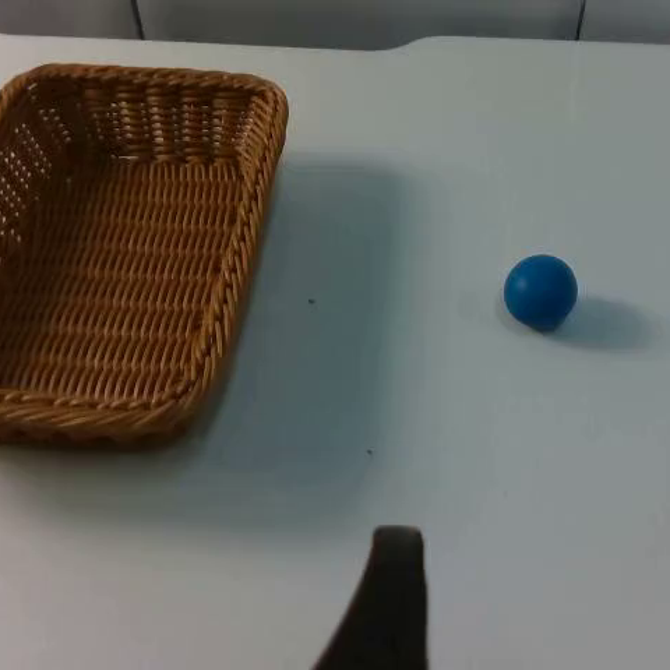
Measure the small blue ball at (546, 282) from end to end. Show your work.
Physical size ≈ 4.4 cm
Edge pixels: (519, 322), (562, 260)
Apparent size = √((562 - 519)² + (322 - 260)²) = 75 px
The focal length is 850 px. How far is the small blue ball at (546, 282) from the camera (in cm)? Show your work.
Depth = focal length · physical size / apparent size = 850 · 4.4 / 75 = 49.9 cm
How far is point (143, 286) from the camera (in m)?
0.544
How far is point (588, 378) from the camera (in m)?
0.496
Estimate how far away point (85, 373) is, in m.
0.495
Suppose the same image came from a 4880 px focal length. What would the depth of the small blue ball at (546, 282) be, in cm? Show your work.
Depth = focal length · physical size / apparent size = 4880 · 4.4 / 75 = 286.3 cm
